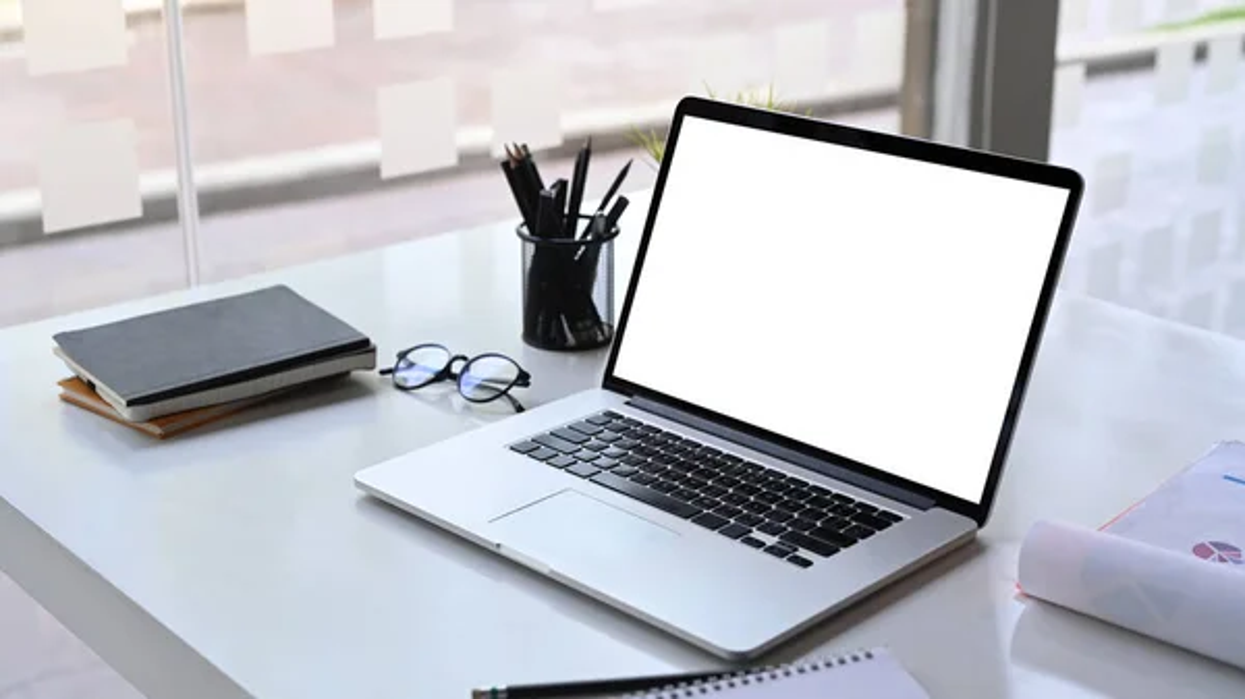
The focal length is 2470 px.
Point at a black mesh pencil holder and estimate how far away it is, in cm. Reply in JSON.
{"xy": [567, 291], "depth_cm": 201.8}
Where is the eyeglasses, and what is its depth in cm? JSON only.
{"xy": [469, 378], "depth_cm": 194.4}
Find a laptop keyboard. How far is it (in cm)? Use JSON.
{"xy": [710, 486], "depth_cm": 173.6}
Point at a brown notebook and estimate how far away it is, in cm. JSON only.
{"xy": [156, 424], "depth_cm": 186.7}
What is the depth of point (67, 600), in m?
1.726
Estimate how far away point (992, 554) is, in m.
1.686
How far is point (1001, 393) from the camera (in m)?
1.700
